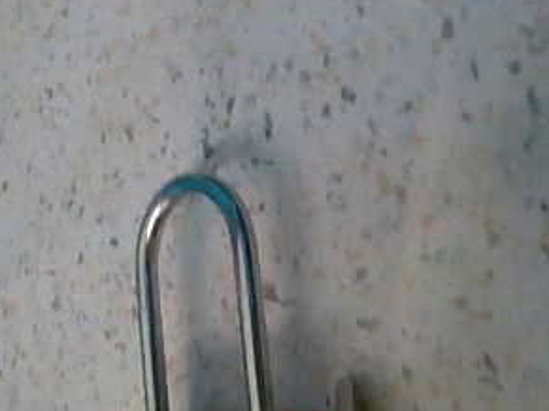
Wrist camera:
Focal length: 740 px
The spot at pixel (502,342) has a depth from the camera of 4 inches.
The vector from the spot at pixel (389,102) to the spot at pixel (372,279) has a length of 1 inch.
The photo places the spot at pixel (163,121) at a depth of 6 inches.
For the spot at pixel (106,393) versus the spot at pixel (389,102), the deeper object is the spot at pixel (106,393).
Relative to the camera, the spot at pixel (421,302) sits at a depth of 4 inches.
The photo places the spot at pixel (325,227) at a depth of 5 inches.
